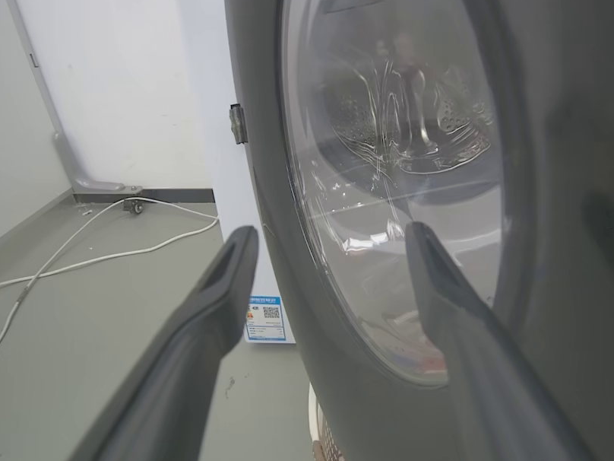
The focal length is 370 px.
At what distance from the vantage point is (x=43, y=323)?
870 millimetres

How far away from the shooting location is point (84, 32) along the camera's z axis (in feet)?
3.320

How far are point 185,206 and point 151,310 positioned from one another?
1.539ft

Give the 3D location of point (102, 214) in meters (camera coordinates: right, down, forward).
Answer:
(-0.651, -0.051, 1.256)

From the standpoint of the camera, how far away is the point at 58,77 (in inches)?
42.97

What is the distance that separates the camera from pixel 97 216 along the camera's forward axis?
124.8cm

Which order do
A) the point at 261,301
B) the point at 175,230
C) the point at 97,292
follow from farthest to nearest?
the point at 175,230
the point at 97,292
the point at 261,301

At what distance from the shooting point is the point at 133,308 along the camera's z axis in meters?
0.878

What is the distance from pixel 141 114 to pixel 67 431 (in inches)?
32.49

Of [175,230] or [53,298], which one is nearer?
[53,298]

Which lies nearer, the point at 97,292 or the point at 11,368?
the point at 11,368

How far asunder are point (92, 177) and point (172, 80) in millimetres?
454

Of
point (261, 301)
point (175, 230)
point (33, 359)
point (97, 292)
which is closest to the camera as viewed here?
point (261, 301)

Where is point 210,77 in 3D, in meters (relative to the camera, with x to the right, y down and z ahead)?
(-0.115, -0.183, 0.448)

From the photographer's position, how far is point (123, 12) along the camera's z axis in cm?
97.3

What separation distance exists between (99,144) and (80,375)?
0.734m

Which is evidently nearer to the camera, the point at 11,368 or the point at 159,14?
the point at 11,368

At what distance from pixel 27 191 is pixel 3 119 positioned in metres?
0.200

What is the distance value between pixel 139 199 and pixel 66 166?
0.234 m

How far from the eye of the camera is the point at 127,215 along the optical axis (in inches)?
49.15

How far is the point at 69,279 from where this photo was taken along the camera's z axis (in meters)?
0.997

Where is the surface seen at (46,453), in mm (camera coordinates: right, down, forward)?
(-404, 346, 620)

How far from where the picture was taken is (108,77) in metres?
1.072
